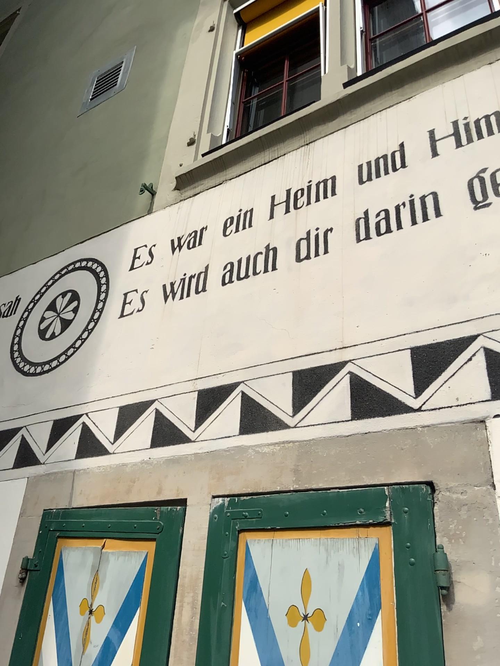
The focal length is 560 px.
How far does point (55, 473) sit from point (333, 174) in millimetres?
1663

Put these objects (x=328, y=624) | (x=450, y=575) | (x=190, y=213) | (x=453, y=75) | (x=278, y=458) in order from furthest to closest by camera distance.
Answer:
(x=190, y=213) > (x=453, y=75) > (x=278, y=458) > (x=328, y=624) > (x=450, y=575)

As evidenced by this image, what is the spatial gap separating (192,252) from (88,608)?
145 centimetres

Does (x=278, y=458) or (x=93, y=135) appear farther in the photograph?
(x=93, y=135)

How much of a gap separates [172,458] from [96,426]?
1.52 feet

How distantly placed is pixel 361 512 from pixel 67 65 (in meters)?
4.55

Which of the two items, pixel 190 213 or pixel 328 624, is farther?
pixel 190 213

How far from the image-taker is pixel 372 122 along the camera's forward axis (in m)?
2.21

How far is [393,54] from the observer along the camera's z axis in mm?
2721

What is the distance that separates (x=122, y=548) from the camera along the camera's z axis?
1.93 m

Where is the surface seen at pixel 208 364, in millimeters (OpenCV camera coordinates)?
(-154, 145, 2109)

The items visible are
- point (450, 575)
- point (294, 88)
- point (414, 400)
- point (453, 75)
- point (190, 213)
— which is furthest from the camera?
point (294, 88)

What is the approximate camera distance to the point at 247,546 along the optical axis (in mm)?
1678

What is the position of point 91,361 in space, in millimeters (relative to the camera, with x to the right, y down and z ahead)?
(-716, 161, 2523)

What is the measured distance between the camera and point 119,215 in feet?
9.87

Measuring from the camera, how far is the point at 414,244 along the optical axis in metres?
1.83

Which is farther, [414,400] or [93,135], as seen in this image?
[93,135]

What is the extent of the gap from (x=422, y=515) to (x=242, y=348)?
0.87 metres

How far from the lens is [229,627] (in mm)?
1602

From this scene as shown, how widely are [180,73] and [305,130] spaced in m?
1.29

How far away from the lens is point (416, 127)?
207 centimetres

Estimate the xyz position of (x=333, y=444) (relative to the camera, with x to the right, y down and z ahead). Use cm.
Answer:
(26, 36, 168)

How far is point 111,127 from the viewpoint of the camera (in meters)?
3.59
